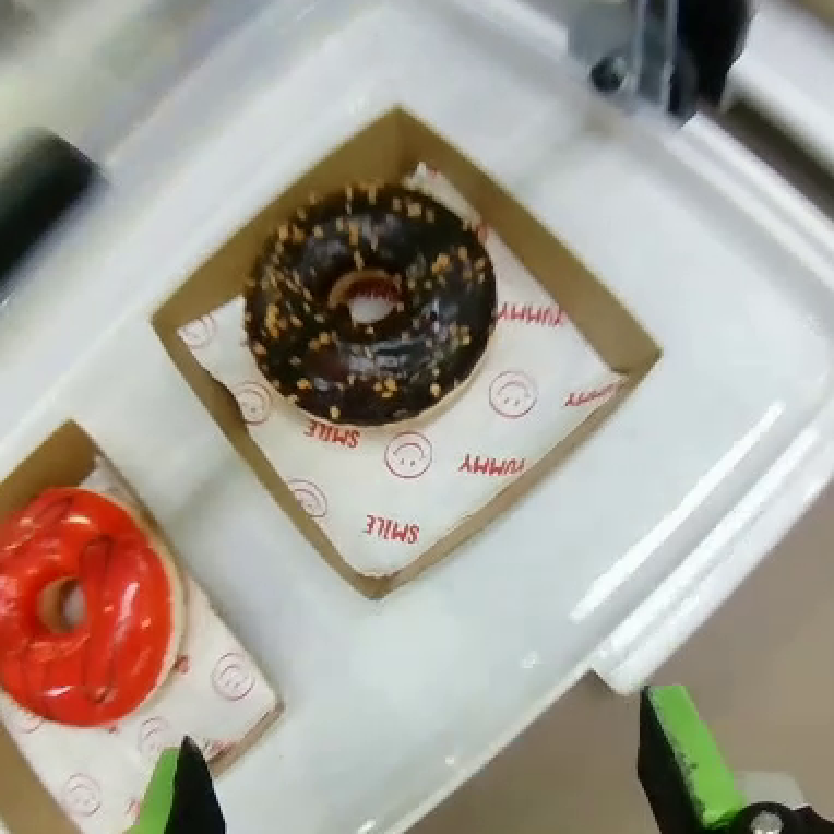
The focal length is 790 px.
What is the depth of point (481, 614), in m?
0.276
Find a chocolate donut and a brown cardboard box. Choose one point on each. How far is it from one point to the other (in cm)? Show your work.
Chocolate donut: pixel (380, 241), depth ≈ 27.0 cm
Brown cardboard box: pixel (396, 143), depth ≈ 28.0 cm
Offset in the image plane ≈ 4.4 cm
Depth offset = 28.0 - 27.0 = 1.0 cm
Straight-line distance = √(offset in the image plane² + depth offset²) = √(4.4² + 1.0²) = 4.5 cm
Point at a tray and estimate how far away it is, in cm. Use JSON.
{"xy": [773, 322], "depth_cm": 26.2}
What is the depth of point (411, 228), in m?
0.268
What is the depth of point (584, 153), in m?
0.283
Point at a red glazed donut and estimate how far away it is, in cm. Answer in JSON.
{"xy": [79, 673], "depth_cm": 27.3}
